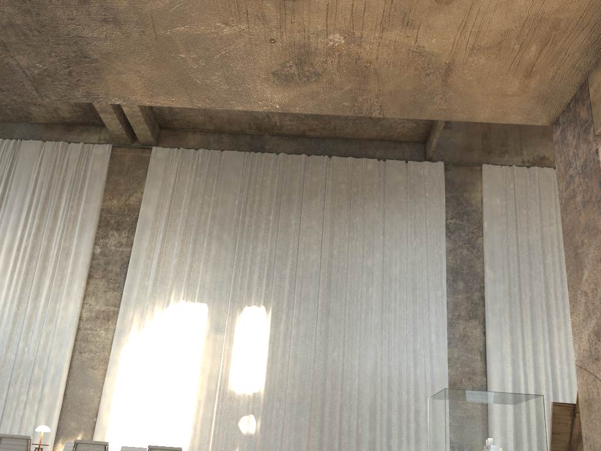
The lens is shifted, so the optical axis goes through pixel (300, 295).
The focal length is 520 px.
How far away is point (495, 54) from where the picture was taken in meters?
3.77

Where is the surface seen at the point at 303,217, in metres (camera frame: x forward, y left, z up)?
(12.92, -0.07, 1.95)

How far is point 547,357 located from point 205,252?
27.5ft

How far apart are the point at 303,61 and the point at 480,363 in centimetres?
950

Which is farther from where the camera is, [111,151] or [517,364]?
[111,151]

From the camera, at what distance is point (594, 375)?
354 cm

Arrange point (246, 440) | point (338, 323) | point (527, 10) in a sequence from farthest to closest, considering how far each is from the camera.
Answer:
point (338, 323) → point (246, 440) → point (527, 10)

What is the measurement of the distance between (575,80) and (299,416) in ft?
29.0

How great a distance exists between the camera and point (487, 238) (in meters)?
12.7

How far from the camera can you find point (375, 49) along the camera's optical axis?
3815 mm

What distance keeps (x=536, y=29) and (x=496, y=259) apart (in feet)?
31.3

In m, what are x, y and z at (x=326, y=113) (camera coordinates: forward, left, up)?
(4.53, -0.22, 1.60)

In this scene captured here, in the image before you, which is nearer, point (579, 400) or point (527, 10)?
point (527, 10)

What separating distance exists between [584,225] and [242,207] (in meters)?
10.0

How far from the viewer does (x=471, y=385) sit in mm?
11697

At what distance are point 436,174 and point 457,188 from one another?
66cm

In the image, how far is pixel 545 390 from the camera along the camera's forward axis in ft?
37.8

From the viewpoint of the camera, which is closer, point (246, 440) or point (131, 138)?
point (246, 440)

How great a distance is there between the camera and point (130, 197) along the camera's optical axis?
44.0 feet

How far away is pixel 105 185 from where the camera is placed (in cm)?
1352

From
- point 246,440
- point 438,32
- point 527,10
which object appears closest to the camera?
point 527,10

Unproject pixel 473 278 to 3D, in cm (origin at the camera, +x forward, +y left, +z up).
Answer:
(1252, -420, 40)

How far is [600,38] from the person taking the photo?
11.7ft
